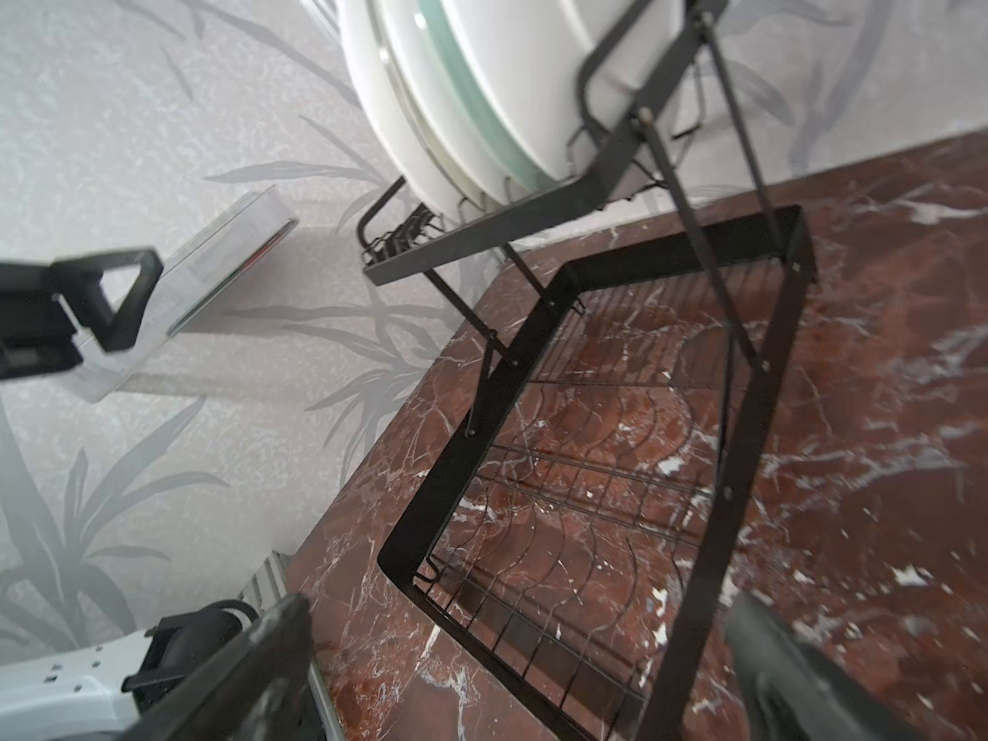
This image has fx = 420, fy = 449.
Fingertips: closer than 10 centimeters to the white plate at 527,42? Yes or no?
no

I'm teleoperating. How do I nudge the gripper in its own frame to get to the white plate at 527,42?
right: 0.3 centimeters; up: 12.6 centimeters; forward: 15.2 centimeters

